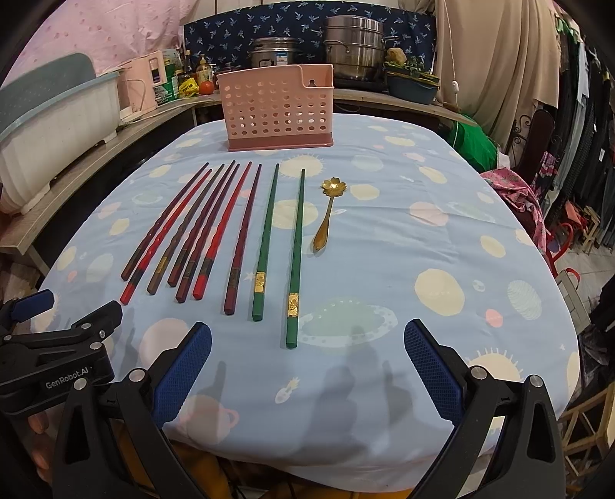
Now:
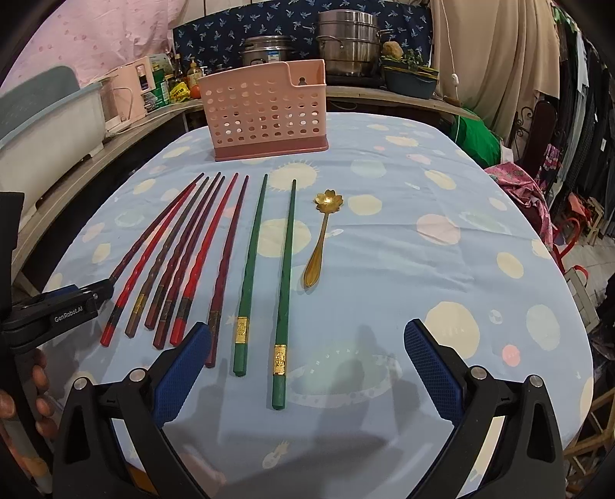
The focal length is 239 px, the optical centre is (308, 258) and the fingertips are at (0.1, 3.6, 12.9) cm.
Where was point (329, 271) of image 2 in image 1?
[334, 240]
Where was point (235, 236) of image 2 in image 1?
[251, 212]
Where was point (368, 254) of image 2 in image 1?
[366, 229]
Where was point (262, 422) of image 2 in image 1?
[275, 360]
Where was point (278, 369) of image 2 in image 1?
[292, 312]
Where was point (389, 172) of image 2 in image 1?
[386, 167]
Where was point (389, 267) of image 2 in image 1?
[384, 240]
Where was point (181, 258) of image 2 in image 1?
[202, 229]
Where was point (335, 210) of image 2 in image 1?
[339, 194]
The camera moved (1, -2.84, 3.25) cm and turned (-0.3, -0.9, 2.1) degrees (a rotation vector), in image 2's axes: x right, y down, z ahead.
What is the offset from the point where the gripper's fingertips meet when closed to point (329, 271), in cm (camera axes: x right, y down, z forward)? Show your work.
Match in image 1: (334, 240)
Lens distortion: small
With the camera's turn undone = (334, 240) rotated by (0.3, 0.9, -2.1) degrees = (337, 238)
Parallax in y = 238 - 271 = -33 px
Pixels from centre = 238 - 258 = -20 px
Depth = (focal length · move down - pixels from centre · move ahead) / parallax = (239 · (-2.84) - (-20) · 3.25) / (-33) = (-678.76 - (-65)) / (-33) = -613.76 / (-33) = 18.6 cm
Right of the camera = (x - centre x) · depth / focal length = (329 - 308) · 18.6 / 239 = 1.6 cm
Down from the camera = (y - centre y) · depth / focal length = (271 - 258) · 18.6 / 239 = 1.0 cm
Offset = (right, down, depth) - fingertips = (1.6, 1.0, 18.6) - (0.1, 3.6, 12.9) = (1.5, -2.6, 5.7) cm
Between the fingers? no
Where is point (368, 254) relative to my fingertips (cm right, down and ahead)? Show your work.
Match in image 1: (366, 229)
Lens distortion: small
With the camera's turn undone = (366, 229) rotated by (0.3, 0.9, -2.1) degrees = (369, 225)
Parallax in y = 225 - 254 = -29 px
Pixels from centre = 225 - 258 = -33 px
Depth = (focal length · move down - pixels from centre · move ahead) / parallax = (239 · (-2.84) - (-33) · 3.25) / (-29) = (-678.76 - (-107.25)) / (-29) = -571.51 / (-29) = 19.7 cm
Right of the camera = (x - centre x) · depth / focal length = (368 - 308) · 19.7 / 239 = 4.9 cm
Down from the camera = (y - centre y) · depth / focal length = (254 - 258) · 19.7 / 239 = -0.3 cm
Offset = (right, down, depth) - fingertips = (4.9, -0.3, 19.7) - (0.1, 3.6, 12.9) = (4.8, -3.9, 6.8) cm
Between the fingers? no
